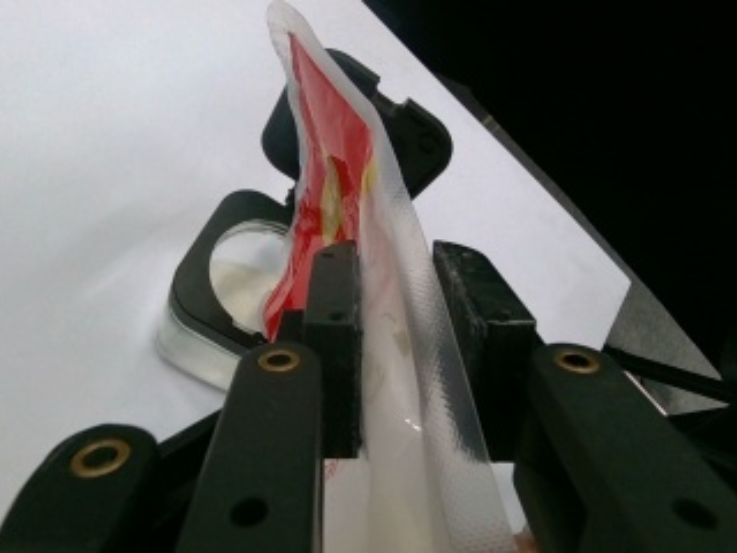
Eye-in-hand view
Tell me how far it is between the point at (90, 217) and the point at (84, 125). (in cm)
6.3 cm
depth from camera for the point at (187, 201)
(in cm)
30.7 cm
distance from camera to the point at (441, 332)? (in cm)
8.5 cm
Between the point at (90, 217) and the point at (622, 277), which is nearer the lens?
the point at (90, 217)
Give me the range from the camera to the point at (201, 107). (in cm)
33.7 cm
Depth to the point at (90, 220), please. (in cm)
27.5 cm
